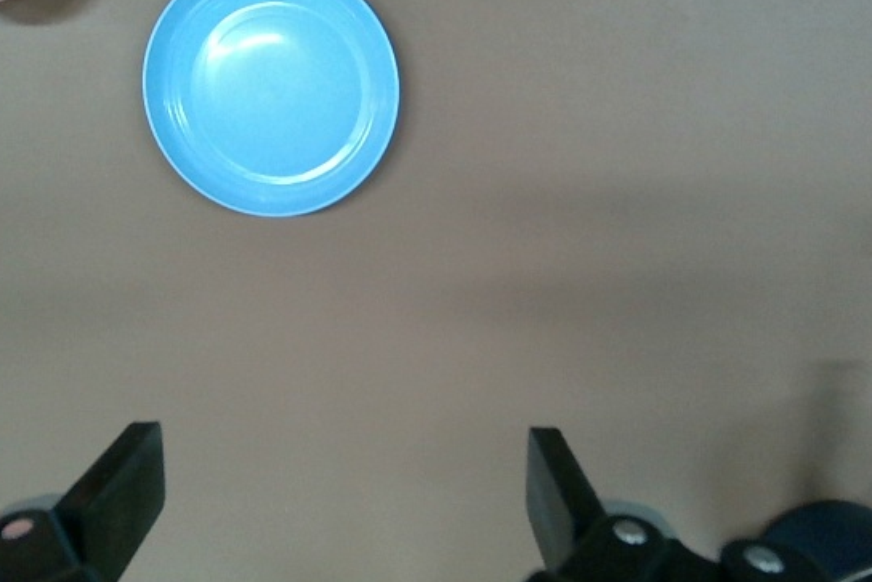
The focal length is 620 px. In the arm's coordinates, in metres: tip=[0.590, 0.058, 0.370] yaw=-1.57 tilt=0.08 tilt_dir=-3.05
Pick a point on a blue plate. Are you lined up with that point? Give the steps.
Blue plate: at (271, 84)
Going straight down, the gripper lands at: (371, 201)
Error right in the picture ≈ -0.079 m
Error up in the picture ≈ 0.099 m
Picture right, in the arm's axes = (cos(yaw), sin(yaw)) = (cos(-1.57), sin(-1.57)) = (0.001, -1.000)
Picture up, in the arm's axes = (-sin(yaw), cos(yaw)) = (1.000, 0.001)
Move = error right * picture right + error up * picture up = -0.079 * (0.001, -1.000) + 0.099 * (1.000, 0.001) = (0.099, 0.079) m
New position = tip + move = (0.590, 0.058) + (0.099, 0.079) = (0.689, 0.137) m
Length of the move = sqrt(0.099^2 + 0.079^2) = 0.127 m
Lined up (within 0.02 m)? 0.127 >= 0.02, so no
